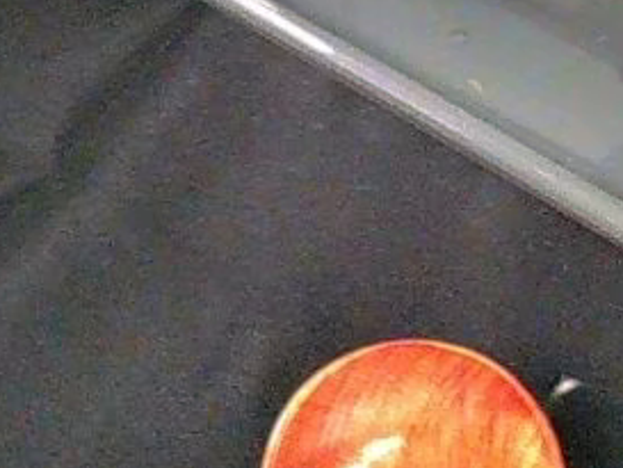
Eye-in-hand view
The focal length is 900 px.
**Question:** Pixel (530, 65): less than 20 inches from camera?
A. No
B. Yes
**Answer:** B. Yes

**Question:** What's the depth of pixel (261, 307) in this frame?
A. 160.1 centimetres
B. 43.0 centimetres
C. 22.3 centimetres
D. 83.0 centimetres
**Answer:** C. 22.3 centimetres

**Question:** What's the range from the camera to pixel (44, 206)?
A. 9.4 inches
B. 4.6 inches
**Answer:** A. 9.4 inches

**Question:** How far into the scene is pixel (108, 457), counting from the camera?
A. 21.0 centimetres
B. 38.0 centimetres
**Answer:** A. 21.0 centimetres

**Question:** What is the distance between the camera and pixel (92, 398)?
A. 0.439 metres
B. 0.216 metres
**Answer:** B. 0.216 metres

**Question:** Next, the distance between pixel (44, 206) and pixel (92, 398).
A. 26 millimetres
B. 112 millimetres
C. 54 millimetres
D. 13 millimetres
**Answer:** C. 54 millimetres

